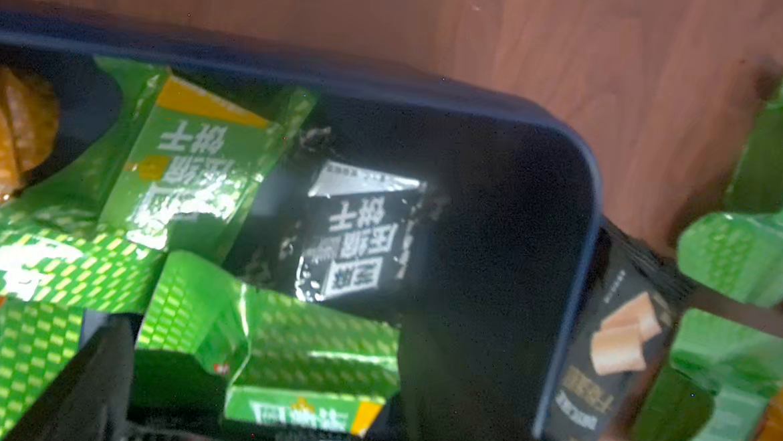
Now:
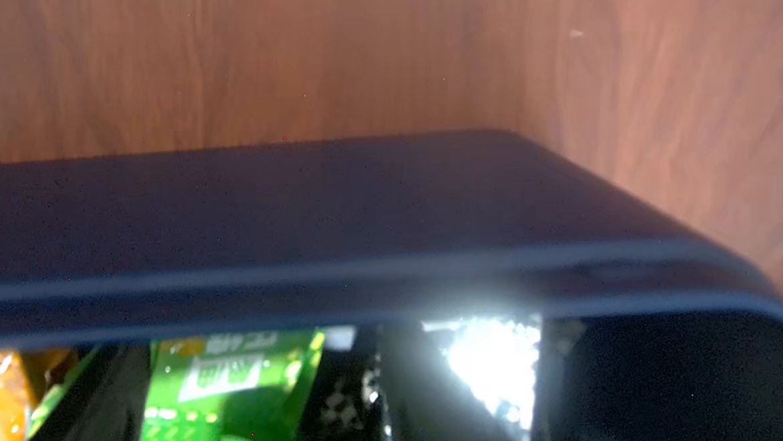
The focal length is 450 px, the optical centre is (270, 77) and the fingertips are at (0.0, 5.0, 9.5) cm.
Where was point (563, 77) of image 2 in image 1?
[461, 38]
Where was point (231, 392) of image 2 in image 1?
[176, 219]
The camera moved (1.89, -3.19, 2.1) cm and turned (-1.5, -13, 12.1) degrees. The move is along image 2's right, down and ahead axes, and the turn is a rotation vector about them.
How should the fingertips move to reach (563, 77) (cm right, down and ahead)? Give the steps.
In image 1: (461, 38)
Lens distortion: small
With the camera's turn undone = (461, 38) rotated by (1.5, 13, -12.1) degrees = (581, -36)
Parallax in y = -36 − 77 = -113 px
Pixels from centre = -36 − 77 = -113 px
Depth = (focal length × move down − pixels from centre × move ahead) ÷ parallax = (450 × (-3.19) − (-113) × 2.1) ÷ (-113) = (-1435.5 − (-237.3)) ÷ (-113) = -1198.2 ÷ (-113) = 10.6 cm
Right of the camera = (x − centre x) × depth ÷ focal length = (563 − 270) × 10.6 ÷ 450 = 6.9 cm
Down from the camera = (y − centre y) × depth ÷ focal length = (77 − 77) × 10.6 ÷ 450 = 0.0 cm
From the fingertips = (right, down, depth) − fingertips = (6.9, 0.0, 10.6) − (0.0, 5.0, 9.5) = (6.9, -5.0, 1.1) cm
Is that point where the fingertips would close? no
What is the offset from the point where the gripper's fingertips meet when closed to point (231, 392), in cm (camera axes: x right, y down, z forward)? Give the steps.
In image 1: (176, 219)
Lens distortion: small
With the camera's turn undone = (176, 219) rotated by (1.5, 13, -12.1) degrees = (309, 210)
Parallax in y = 210 − 392 = -182 px
Pixels from centre = 210 − 77 = 133 px
Depth = (focal length × move down − pixels from centre × move ahead) ÷ parallax = (450 × (-3.19) − 133 × 2.1) ÷ (-182) = (-1435.5 − 279.3) ÷ (-182) = -1714.8 ÷ (-182) = 9.4 cm
Right of the camera ≈ -0.8 cm
Down from the camera ≈ 6.2 cm
From the fingertips = (right, down, depth) − fingertips = (-0.8, 6.2, 9.4) − (0.0, 5.0, 9.5) = (-0.8, 1.2, -0.1) cm
Is that point where the fingertips would close? yes
